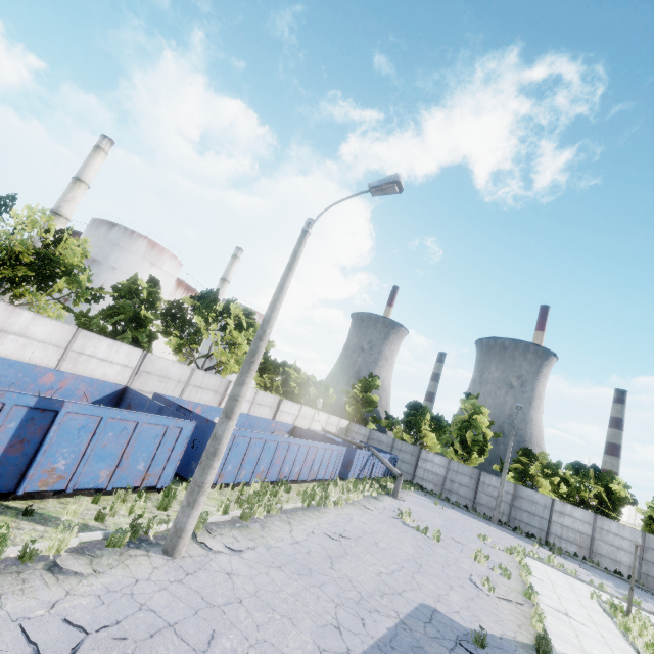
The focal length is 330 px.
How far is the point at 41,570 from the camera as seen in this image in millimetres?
5566

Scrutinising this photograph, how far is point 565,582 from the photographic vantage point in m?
17.4

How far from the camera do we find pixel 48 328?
41.7 feet

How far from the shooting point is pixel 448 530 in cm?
1931

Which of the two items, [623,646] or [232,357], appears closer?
[623,646]

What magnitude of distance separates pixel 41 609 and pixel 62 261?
13962mm

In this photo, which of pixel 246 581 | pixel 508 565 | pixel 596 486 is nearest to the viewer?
pixel 246 581

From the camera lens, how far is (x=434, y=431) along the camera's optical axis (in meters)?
38.5

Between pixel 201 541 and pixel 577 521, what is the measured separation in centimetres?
3229

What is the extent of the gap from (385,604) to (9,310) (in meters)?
15.4

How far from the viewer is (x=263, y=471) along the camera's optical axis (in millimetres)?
14344

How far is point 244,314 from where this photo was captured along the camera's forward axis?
2520 cm

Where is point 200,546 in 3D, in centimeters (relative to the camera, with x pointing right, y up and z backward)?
(-312, -543, -809)

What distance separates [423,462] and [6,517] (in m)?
33.2

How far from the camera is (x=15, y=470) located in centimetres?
698

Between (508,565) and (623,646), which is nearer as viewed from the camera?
(623,646)

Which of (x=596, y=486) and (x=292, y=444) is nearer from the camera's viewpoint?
(x=292, y=444)

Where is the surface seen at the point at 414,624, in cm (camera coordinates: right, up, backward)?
(217, -739, -811)

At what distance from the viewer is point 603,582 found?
20734 millimetres

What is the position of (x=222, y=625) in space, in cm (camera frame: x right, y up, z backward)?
(-186, -532, -582)

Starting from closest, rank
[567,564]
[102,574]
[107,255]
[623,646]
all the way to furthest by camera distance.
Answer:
1. [102,574]
2. [623,646]
3. [567,564]
4. [107,255]

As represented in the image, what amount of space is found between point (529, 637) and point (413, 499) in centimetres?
1642

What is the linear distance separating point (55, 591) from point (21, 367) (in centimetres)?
761
